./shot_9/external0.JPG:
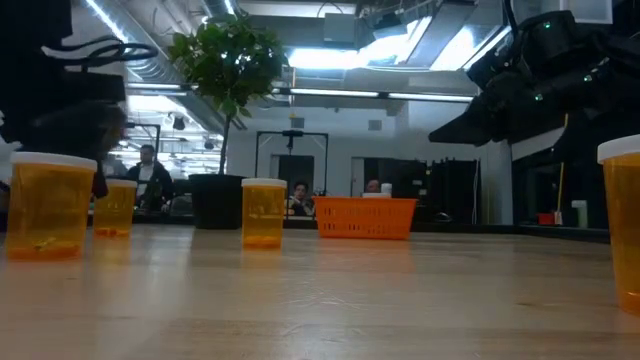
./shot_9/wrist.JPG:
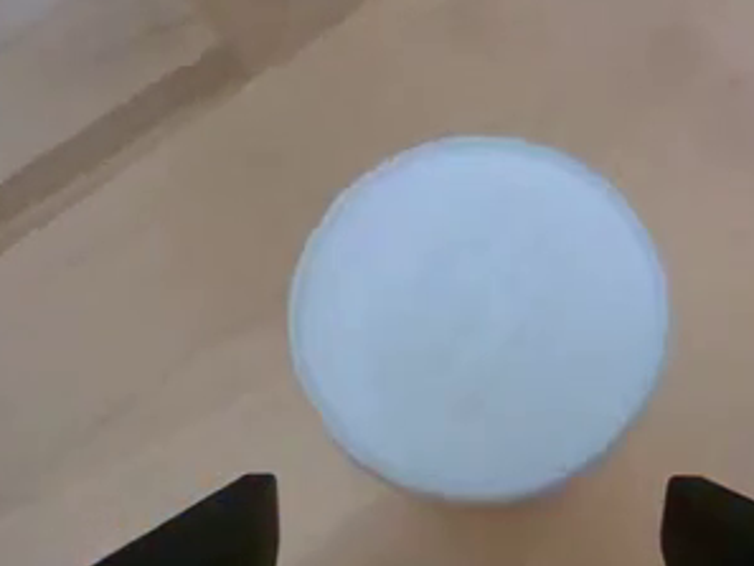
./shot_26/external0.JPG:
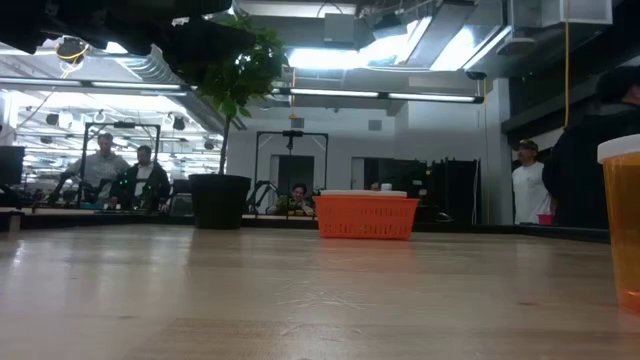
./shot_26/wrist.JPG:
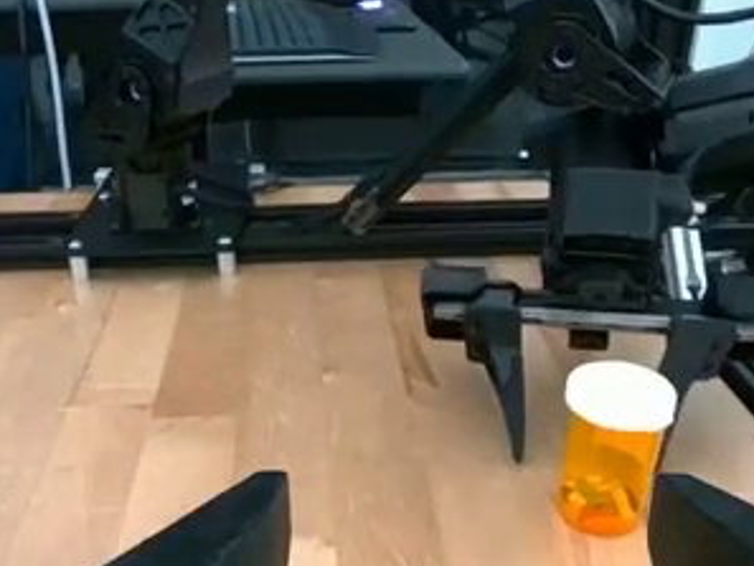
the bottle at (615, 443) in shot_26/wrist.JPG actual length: 78 millimeters.
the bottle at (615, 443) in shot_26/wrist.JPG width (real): 41 millimeters.
